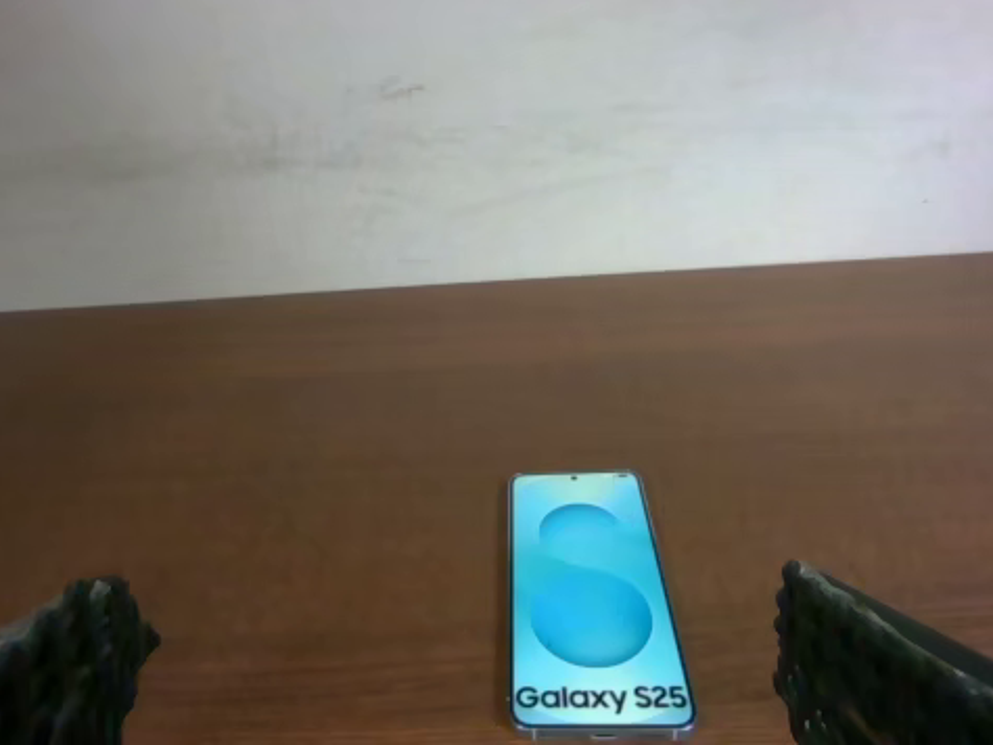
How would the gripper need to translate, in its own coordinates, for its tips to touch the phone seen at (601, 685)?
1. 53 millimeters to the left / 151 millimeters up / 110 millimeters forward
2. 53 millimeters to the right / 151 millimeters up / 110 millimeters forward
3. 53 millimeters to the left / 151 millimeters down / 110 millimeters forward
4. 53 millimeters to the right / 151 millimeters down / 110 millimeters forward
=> 4
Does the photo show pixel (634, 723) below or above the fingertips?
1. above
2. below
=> 2
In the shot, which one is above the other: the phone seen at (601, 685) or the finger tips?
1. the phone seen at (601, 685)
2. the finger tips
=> 2
